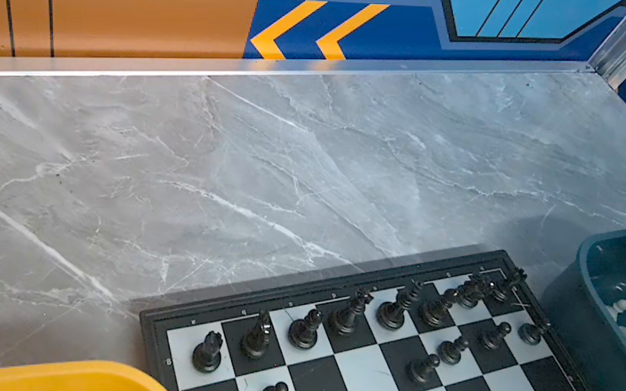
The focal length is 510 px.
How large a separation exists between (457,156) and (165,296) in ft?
1.139

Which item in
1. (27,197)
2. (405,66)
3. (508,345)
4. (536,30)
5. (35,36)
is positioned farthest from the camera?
(536,30)

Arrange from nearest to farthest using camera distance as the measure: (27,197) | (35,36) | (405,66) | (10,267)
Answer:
(10,267)
(27,197)
(35,36)
(405,66)

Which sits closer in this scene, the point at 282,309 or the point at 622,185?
the point at 282,309

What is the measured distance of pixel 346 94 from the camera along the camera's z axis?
1.852 ft

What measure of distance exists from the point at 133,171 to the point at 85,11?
16.7 centimetres

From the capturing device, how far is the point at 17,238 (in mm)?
335

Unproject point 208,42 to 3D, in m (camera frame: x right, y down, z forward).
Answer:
(-0.116, -0.154, 0.539)

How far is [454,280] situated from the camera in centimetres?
43.4

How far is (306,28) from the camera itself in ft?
1.904

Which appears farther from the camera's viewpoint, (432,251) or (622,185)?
(622,185)

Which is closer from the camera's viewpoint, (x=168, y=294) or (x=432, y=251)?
(x=168, y=294)

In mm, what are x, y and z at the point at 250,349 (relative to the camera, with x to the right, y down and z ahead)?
(-42, 91, 325)

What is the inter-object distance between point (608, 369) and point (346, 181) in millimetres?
236

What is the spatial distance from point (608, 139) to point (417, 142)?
288 mm

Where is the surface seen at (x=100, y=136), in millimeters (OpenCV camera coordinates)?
(-182, -46, 412)

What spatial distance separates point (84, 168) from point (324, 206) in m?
0.205

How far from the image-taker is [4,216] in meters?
0.341

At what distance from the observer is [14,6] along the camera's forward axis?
42.3 centimetres

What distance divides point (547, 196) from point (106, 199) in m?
0.447

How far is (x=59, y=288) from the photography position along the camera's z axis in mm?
327

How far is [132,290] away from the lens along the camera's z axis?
1.136 ft

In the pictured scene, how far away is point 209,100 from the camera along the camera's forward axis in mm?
486
